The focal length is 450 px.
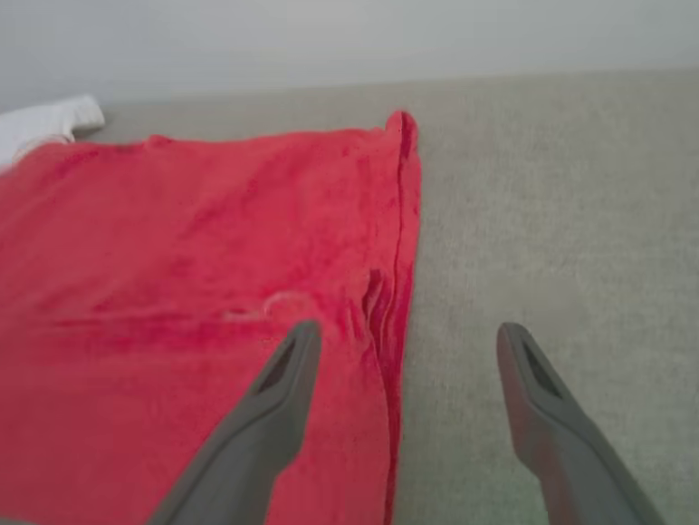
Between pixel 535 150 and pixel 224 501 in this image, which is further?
pixel 535 150

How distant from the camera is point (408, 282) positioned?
0.203 meters

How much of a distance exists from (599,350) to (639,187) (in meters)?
0.097

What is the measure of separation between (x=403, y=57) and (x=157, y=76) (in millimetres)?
296

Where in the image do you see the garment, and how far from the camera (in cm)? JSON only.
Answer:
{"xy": [95, 294], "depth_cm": 24.7}

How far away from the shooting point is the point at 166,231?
262 millimetres

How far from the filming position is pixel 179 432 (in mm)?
194

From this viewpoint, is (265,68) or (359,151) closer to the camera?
(359,151)

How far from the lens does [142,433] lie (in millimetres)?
199

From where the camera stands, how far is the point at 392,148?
24.7cm

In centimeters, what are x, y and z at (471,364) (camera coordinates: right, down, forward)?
(5.0, 4.2, 18.0)

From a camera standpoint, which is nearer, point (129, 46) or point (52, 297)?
point (52, 297)

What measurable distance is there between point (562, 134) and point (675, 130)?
6.3 cm

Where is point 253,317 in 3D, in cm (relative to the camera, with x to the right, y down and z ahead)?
(-4.4, 2.6, 21.4)

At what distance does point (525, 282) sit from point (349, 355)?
8.5cm

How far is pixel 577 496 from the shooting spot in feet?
0.212

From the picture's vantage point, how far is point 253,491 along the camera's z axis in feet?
0.239

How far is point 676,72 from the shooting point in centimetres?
26.9
